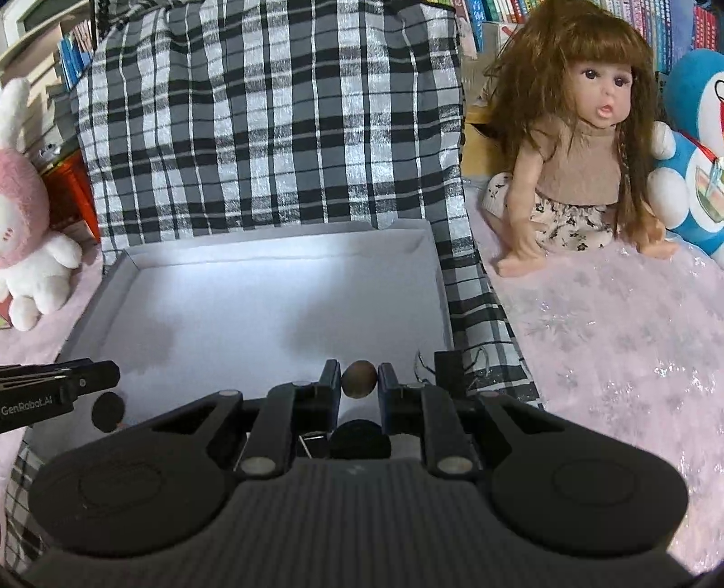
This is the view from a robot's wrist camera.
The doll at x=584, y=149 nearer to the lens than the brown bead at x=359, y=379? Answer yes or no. no
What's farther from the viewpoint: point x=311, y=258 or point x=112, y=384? point x=311, y=258
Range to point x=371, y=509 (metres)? 0.045 meters
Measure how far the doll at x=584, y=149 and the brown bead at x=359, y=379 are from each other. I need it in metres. 0.259 meters
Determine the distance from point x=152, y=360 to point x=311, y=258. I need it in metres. 0.159 meters
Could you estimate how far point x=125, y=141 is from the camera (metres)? 0.259 meters
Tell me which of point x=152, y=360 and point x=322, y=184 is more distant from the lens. point x=322, y=184
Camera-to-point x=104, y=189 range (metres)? 0.277 meters
